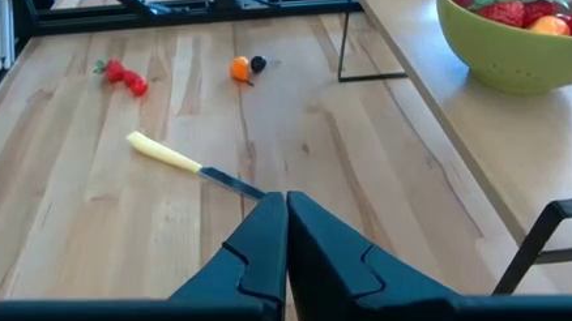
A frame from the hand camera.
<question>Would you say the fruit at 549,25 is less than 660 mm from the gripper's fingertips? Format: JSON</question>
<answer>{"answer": true}</answer>
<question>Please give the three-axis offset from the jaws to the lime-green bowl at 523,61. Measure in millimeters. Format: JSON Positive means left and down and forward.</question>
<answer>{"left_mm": -177, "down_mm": -6, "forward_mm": 198}</answer>
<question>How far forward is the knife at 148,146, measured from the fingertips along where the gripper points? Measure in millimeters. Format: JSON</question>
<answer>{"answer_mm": 383}</answer>
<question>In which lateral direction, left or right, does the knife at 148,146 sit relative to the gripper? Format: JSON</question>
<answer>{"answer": "left"}</answer>
